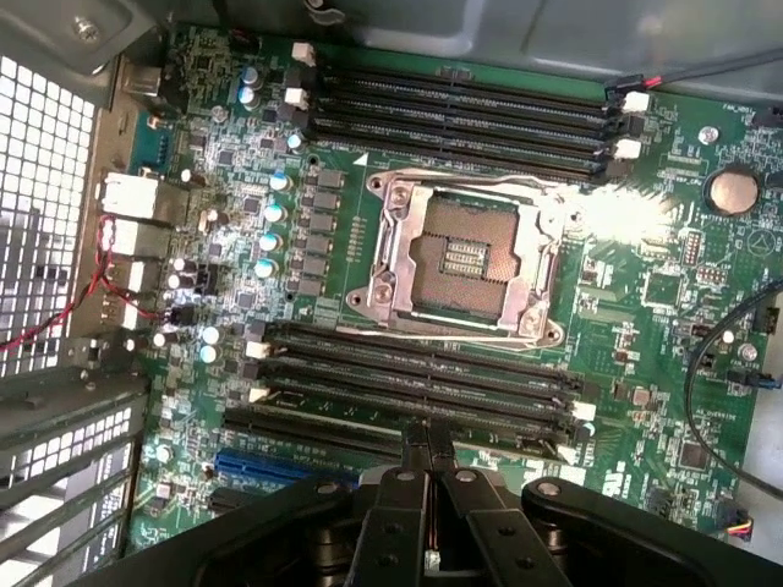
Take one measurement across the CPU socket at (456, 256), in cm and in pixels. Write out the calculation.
True span: about 8.1 cm
Edges: (376, 250), (554, 265)
Span in pixels = sqrt((554 - 376)^2 + (265 - 250)^2) = 179 px
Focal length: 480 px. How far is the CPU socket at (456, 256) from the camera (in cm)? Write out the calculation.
Distance from the camera = focal length * true span / span in pixels = 480 * 8.1 / 179 = 21.7 cm
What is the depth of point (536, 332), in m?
0.220
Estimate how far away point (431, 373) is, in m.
0.225
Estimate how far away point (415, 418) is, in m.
0.228
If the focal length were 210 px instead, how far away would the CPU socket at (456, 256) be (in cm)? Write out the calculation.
Distance from the camera = focal length * true span / span in pixels = 210 * 8.1 / 179 = 9.5 cm
